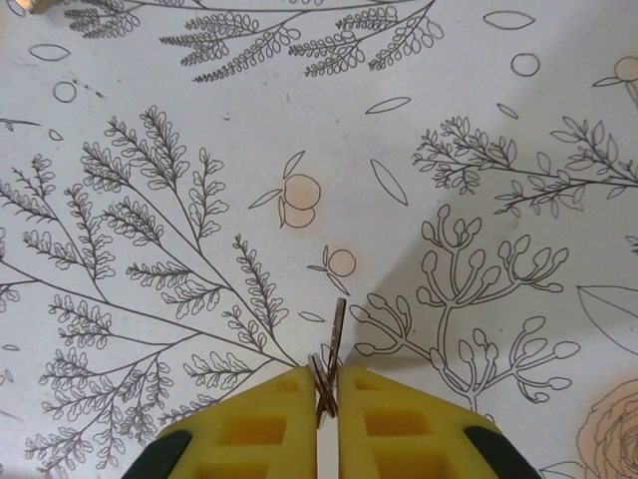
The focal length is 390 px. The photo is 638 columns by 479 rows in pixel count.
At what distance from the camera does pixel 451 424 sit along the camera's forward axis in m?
0.065

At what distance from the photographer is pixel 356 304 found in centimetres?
9.8

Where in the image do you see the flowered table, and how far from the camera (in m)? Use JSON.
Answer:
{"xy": [149, 81], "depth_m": 0.101}

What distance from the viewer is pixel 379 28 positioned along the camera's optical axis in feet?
0.309

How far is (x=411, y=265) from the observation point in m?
0.096

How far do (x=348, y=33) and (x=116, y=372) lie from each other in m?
0.107

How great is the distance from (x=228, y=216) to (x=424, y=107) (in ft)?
0.182

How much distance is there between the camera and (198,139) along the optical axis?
10.0 cm

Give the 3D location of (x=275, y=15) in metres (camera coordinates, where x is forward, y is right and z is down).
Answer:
(0.097, -0.012, -0.056)

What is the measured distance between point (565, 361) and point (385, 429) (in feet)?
0.171

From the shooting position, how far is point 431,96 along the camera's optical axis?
9.4 cm

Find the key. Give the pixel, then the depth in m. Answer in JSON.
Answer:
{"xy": [336, 328], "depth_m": 0.099}

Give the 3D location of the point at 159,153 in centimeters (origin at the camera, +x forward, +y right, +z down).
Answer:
(10.1, -4.2, -2.2)

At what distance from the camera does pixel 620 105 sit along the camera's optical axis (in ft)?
0.295

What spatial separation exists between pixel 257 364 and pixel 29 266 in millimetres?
69

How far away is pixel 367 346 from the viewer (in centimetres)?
9.8
